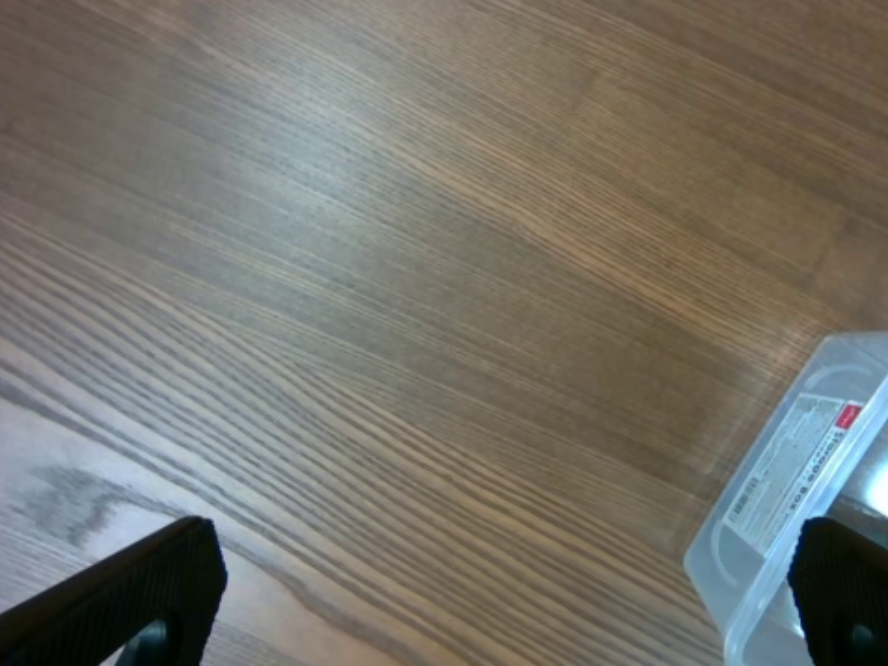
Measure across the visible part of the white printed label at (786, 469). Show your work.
True size ~ 7.8 cm
Edges: (744, 538), (831, 399)
Size in pixels = sqrt((831 - 744)**2 + (538 - 399)**2) = 164 px
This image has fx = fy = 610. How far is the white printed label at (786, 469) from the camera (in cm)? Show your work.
Depth = focal length * true size / size in pixels = 610 * 7.8 / 164 = 29.0 cm
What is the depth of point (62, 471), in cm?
33.5
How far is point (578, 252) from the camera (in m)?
0.34
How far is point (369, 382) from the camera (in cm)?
33.8
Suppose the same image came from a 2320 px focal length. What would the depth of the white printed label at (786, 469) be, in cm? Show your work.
Depth = focal length * true size / size in pixels = 2320 * 7.8 / 164 = 110.3 cm
